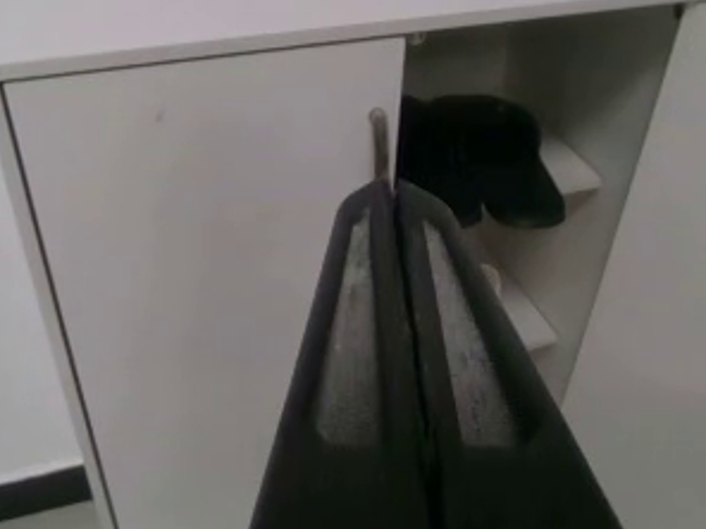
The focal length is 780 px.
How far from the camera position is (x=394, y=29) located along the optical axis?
16.95 inches

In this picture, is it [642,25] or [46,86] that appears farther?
[642,25]

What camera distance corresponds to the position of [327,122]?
1.494 ft

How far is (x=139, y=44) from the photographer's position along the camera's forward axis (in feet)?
1.274

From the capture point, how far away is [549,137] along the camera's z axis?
72.2 cm

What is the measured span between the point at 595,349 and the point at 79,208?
46.9 cm

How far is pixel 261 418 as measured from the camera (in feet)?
1.965

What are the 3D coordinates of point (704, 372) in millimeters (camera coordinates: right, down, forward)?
(291, 90, 660)

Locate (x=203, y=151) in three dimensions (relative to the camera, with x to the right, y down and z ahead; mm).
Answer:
(-84, -64, 437)

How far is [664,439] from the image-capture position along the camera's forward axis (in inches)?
28.43

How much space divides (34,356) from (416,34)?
1.843ft

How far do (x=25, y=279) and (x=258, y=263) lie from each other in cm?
35.2

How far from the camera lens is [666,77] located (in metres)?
0.544

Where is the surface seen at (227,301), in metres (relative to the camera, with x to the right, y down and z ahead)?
(-0.083, 0.024, 0.513)

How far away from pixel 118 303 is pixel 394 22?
23.6cm

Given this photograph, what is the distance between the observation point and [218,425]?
587mm

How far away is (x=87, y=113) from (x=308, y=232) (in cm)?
16.0

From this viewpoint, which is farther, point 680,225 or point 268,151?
point 680,225

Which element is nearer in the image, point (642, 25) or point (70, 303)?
point (70, 303)

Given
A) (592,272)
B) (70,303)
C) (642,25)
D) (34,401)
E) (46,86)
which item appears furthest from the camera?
(34,401)

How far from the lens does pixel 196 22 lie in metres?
0.411

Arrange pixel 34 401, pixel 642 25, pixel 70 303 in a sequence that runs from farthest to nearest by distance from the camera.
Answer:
pixel 34 401
pixel 642 25
pixel 70 303

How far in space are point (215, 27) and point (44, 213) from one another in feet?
0.455
